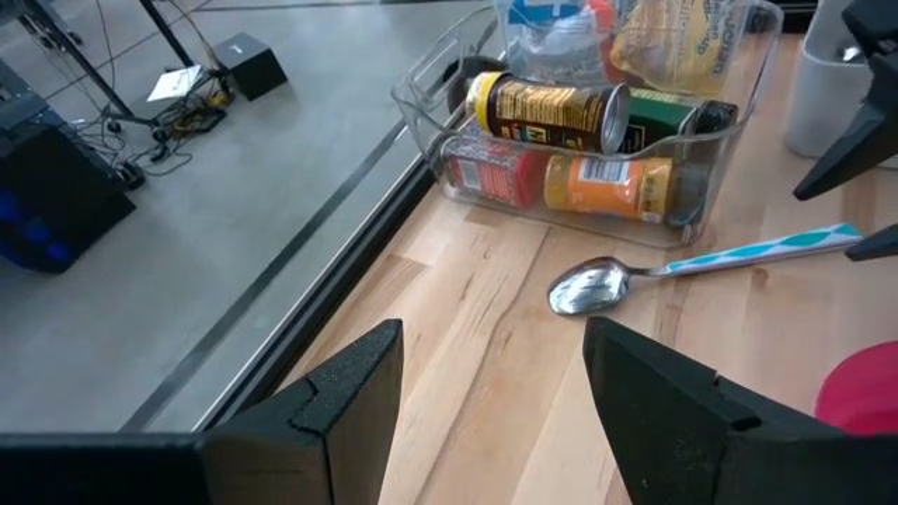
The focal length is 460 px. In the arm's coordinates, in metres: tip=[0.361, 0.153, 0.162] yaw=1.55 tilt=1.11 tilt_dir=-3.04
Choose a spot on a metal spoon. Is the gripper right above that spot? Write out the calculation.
Metal spoon: pixel (591, 286)
Spot straight below the gripper: below the image
Error right in the image ≈ 0.047 m
Error up in the image ≈ 0.140 m
Image right, in the arm's axes = (cos(yaw), sin(yaw)) = (cos(1.55), sin(1.55)) = (0.021, 1.000)
Image up, in the arm's axes = (-sin(yaw), cos(yaw)) = (-1.000, 0.021)
Move = error right × image right + error up × image up = 0.047 × (0.021, 1.000) + 0.140 × (-1.000, 0.021) = (-0.139, 0.050) m
Target = tip + move = (0.361, 0.153) + (-0.139, 0.050) = (0.222, 0.203) m
Distance to move = √((-0.139)² + 0.050²) = 0.148 m
Lined up (within 0.02 m)? 0.148 ≥ 0.02, so no
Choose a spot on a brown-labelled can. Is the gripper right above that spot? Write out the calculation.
Brown-labelled can: pixel (563, 117)
Spot straight below the gripper: below the image
Error right in the image ≈ 0.049 m
Error up in the image ≈ 0.230 m
Image right, in the arm's axes = (cos(yaw), sin(yaw)) = (cos(1.55), sin(1.55)) = (0.021, 1.000)
Image up, in the arm's axes = (-sin(yaw), cos(yaw)) = (-1.000, 0.021)
Move = error right × image right + error up × image up = 0.049 × (0.021, 1.000) + 0.230 × (-1.000, 0.021) = (-0.229, 0.054) m
Target = tip + move = (0.361, 0.153) + (-0.229, 0.054) = (0.132, 0.207) m
Distance to move = √((-0.229)² + 0.054²) = 0.235 m
Lined up (within 0.02 m)? 0.235 ≥ 0.02, so no
